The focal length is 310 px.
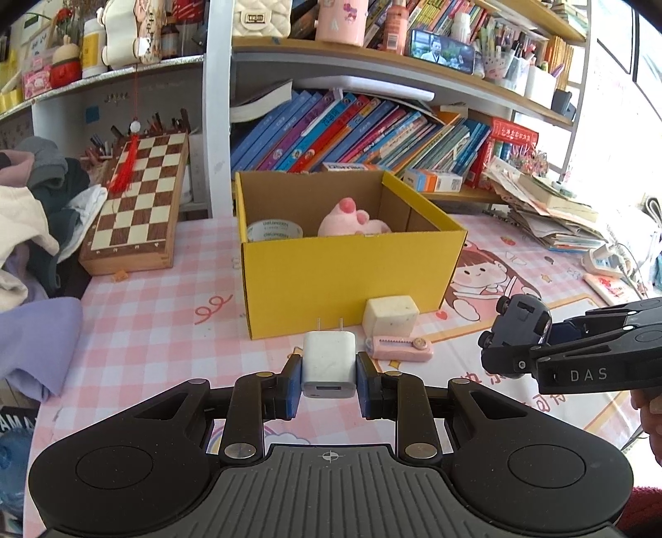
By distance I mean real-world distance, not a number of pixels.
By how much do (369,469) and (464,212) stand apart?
0.762m

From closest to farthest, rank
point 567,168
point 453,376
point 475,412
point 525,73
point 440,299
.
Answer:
point 475,412
point 453,376
point 440,299
point 525,73
point 567,168

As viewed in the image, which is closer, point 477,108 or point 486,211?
point 486,211

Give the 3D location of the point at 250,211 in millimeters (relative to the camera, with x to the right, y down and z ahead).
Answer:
(-123, -112, 443)

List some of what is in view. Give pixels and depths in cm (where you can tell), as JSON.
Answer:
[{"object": "yellow cardboard box", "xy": [348, 273], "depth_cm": 30.0}, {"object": "white plug charger", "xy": [329, 364], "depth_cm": 13.7}, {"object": "cream eraser block", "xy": [391, 317], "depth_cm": 31.7}, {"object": "pink plush toy", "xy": [352, 219], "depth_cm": 41.1}, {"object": "pink utility knife", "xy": [399, 348], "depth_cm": 31.1}, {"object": "power strip", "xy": [604, 261]}]

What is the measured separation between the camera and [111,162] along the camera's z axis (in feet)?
1.384

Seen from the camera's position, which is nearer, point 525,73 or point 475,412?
point 475,412

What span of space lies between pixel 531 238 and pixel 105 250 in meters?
0.866

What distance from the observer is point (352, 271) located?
30.0 centimetres

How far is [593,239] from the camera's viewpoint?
572 mm

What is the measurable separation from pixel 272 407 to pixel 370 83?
19.96 inches

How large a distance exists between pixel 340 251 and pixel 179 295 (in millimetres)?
223

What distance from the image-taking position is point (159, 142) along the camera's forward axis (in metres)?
0.459

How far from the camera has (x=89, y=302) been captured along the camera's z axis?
0.326 metres

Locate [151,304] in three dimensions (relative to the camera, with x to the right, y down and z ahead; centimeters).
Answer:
(-22.8, 2.3, 34.3)

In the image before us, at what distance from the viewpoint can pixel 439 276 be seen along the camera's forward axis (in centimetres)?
34.5

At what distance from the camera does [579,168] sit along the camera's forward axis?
67.4 cm

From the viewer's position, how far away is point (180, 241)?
465 millimetres
